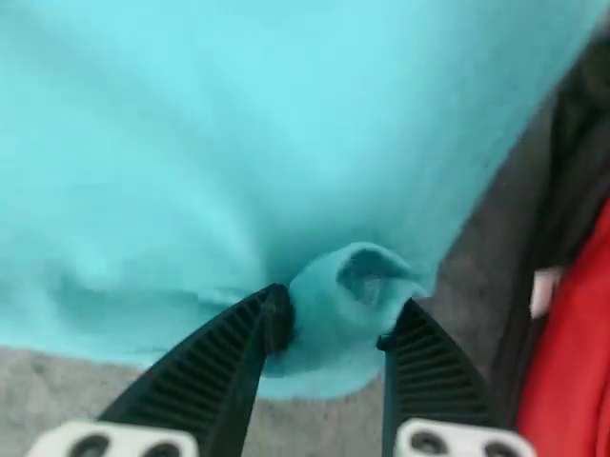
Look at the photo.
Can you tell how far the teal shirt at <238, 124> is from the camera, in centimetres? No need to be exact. Close to 13 centimetres.
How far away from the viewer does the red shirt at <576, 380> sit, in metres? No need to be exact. Looks like 0.12 metres.
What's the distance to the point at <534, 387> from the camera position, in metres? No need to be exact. Approximately 0.13 metres.
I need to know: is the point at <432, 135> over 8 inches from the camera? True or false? False
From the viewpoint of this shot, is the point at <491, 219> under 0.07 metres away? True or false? False
